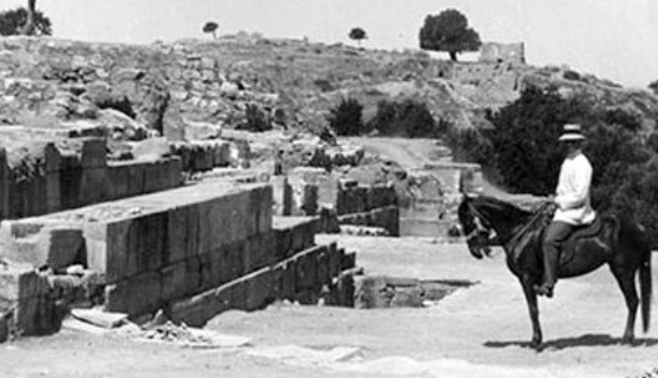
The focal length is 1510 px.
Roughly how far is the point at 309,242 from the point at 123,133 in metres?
6.50

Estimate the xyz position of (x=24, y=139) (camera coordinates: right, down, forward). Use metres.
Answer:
(-3.42, -0.55, 17.05)

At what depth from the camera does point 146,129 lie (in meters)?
28.5

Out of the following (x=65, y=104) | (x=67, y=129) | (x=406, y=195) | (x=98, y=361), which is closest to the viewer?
(x=98, y=361)

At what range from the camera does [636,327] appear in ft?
48.2

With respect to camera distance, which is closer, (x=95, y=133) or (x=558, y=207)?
(x=558, y=207)

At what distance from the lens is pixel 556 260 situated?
1251 cm

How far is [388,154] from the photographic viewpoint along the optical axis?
46892 mm

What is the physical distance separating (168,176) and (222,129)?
1387 cm

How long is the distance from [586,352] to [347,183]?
58.7 feet

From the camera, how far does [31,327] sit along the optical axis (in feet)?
38.3

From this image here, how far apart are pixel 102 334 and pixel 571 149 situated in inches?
164

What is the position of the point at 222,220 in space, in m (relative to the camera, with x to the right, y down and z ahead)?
(-1.15, 0.34, 16.32)

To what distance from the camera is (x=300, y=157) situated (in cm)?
3287

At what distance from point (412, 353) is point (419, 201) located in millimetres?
22357

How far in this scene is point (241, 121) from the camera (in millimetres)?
37259

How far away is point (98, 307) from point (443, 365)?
303cm

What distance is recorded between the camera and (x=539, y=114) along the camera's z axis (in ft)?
188

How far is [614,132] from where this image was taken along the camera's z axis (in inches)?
2140

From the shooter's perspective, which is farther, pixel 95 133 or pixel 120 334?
pixel 95 133

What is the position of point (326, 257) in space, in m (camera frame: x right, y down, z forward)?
(-0.03, 0.91, 20.07)

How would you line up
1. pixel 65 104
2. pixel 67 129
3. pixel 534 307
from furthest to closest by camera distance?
pixel 65 104, pixel 67 129, pixel 534 307

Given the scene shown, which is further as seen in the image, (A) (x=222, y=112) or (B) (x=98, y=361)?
(A) (x=222, y=112)
